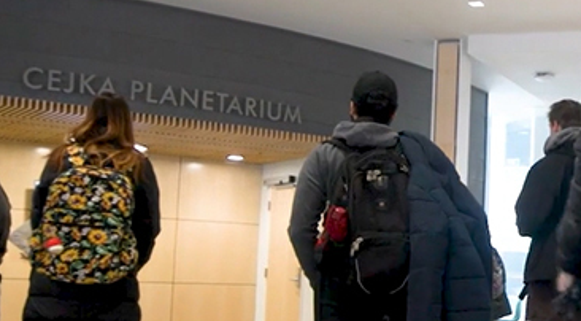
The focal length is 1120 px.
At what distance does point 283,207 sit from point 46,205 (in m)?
8.63

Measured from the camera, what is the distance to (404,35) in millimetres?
11286

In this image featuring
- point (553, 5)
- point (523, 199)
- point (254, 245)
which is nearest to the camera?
point (523, 199)

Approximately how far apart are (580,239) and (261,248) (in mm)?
10863

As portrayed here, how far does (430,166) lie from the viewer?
347 centimetres

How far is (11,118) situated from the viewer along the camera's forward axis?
10.3 metres

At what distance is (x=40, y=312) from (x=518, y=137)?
1302 cm

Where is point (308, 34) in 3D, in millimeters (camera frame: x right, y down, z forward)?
(187, -1277, 11414)

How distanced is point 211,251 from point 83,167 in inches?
338

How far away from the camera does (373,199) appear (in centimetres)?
337

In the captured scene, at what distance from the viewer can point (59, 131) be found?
10.9m

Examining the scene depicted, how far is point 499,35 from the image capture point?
1110 cm

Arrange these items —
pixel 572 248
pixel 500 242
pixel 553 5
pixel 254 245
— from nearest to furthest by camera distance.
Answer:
pixel 572 248
pixel 553 5
pixel 254 245
pixel 500 242

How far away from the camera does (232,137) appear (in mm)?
11049

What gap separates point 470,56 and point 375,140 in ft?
26.3

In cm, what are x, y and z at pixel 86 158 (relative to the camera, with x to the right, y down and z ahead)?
(-67, -1, 376)

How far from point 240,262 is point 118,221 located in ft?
28.9

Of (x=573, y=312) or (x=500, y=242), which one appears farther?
(x=500, y=242)

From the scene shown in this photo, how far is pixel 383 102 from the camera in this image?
11.8 ft

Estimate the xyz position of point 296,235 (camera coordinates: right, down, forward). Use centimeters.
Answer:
(2, 23, 349)

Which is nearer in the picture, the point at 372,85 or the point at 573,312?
the point at 573,312

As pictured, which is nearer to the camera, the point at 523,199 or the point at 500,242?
the point at 523,199

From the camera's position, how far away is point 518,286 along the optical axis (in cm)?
1636
